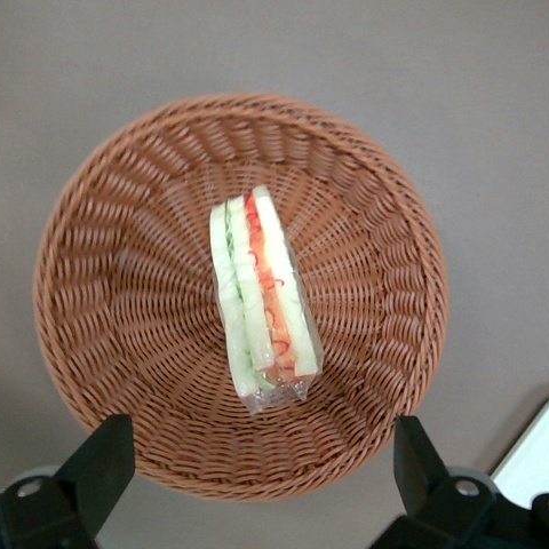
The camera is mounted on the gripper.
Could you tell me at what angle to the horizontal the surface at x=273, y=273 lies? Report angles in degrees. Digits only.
32

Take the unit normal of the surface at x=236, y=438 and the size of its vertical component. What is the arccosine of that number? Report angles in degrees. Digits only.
57

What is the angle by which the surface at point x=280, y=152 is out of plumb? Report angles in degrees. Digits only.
31

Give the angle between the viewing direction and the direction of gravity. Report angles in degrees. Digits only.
6

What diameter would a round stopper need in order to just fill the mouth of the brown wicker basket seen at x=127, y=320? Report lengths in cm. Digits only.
27.1

